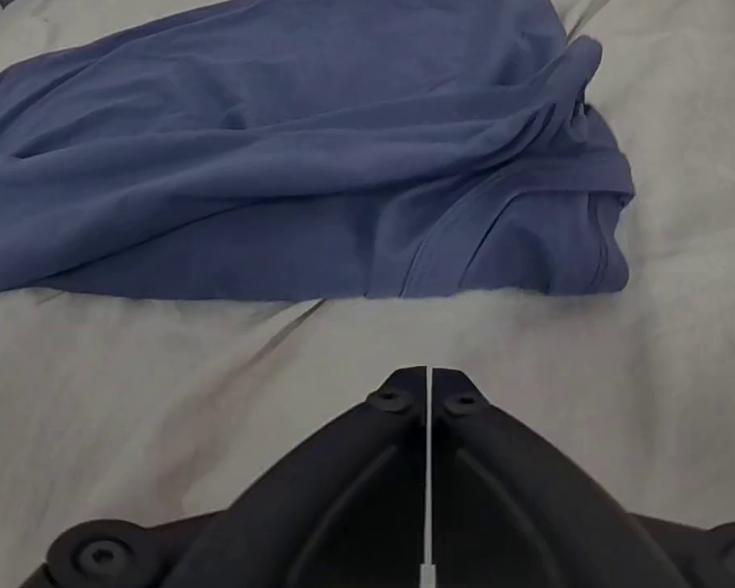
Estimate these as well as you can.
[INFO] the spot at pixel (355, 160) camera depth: 18.7 centimeters
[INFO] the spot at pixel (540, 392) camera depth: 15.2 centimeters
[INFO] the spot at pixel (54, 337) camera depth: 21.7 centimeters
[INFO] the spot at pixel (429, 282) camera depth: 17.6 centimeters
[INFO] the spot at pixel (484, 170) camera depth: 18.3 centimeters
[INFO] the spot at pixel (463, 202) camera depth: 18.0 centimeters
